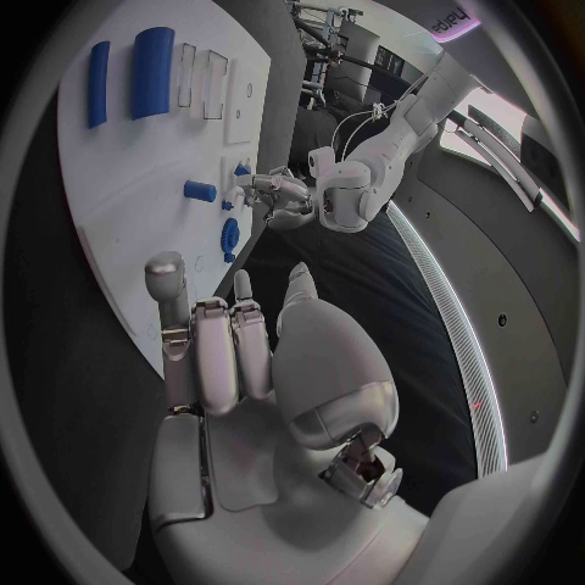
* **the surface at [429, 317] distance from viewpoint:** 116 cm
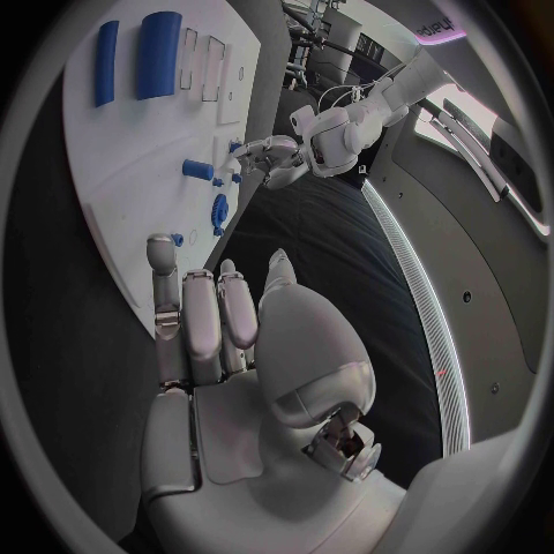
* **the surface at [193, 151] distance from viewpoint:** 16 cm
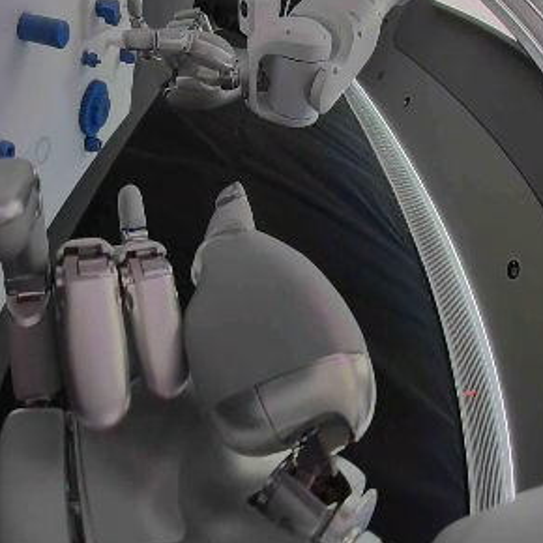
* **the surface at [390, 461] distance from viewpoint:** 87 cm
